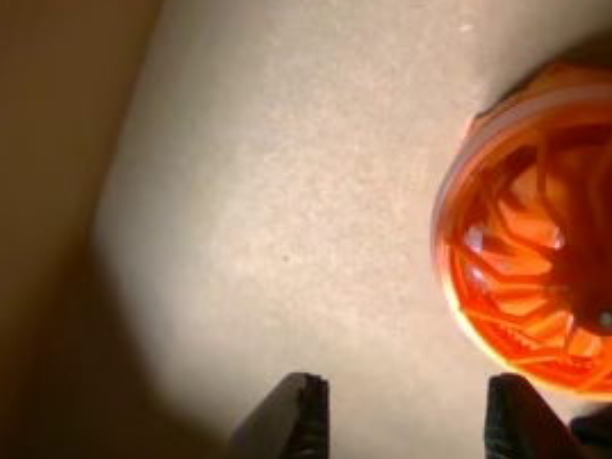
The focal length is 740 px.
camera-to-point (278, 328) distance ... 16.1 cm
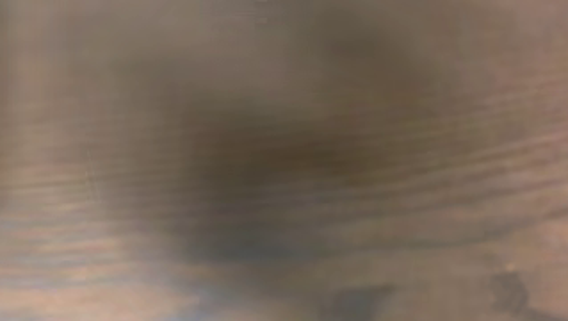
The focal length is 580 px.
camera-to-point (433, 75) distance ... 29.6 cm
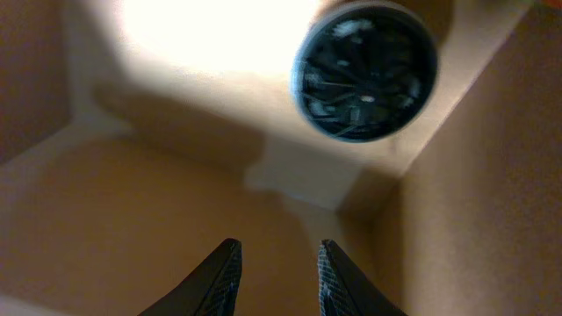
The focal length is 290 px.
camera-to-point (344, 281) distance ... 6.9 cm
